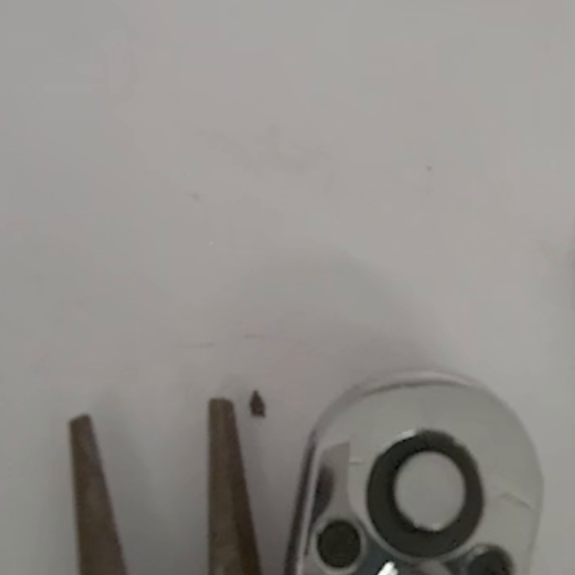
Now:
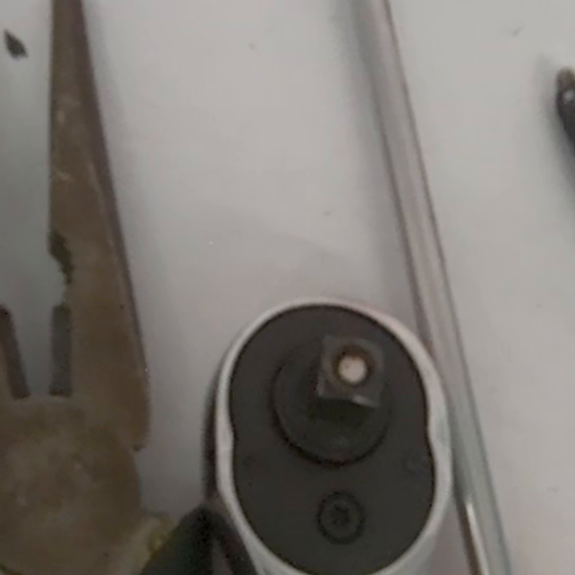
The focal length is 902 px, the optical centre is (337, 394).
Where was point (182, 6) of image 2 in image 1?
[459, 372]
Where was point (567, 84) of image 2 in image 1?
out of view
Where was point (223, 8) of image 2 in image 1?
[495, 378]
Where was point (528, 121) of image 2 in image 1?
out of view
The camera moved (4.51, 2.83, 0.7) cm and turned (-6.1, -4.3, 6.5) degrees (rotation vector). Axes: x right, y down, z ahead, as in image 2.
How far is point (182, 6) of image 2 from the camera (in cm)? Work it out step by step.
Same point in image 1: (459, 372)
Lens distortion: small, but non-square pixels can throw off triangulation
Estimated depth ~ 11.6 cm
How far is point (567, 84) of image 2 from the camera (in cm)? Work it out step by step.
Same point in image 1: out of view, so can't triangulate
Estimated depth ~ 11.5 cm
